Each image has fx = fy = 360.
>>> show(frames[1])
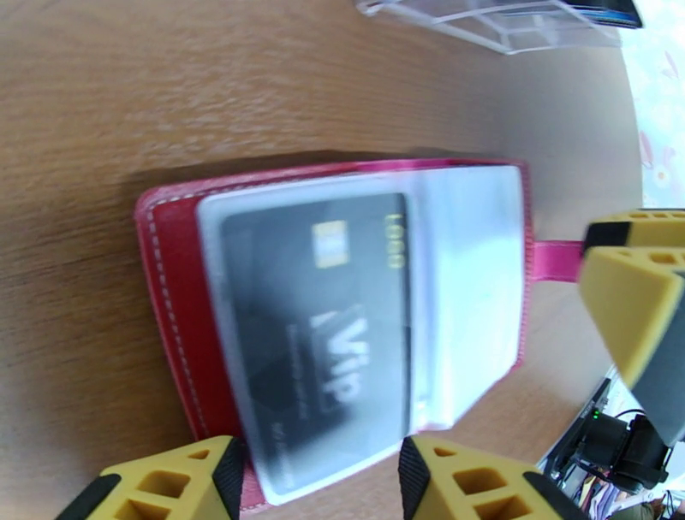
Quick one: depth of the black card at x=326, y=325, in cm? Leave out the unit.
8.7
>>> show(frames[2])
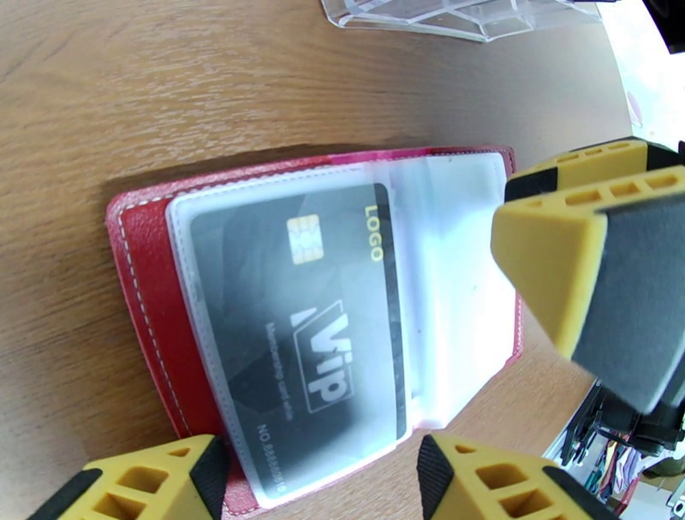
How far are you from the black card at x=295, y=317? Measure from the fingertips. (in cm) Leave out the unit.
3.9
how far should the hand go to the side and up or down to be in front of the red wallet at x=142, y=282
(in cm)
left 4.3, up 4.9
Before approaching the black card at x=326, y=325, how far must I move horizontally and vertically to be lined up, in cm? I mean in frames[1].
left 0.3, up 3.2
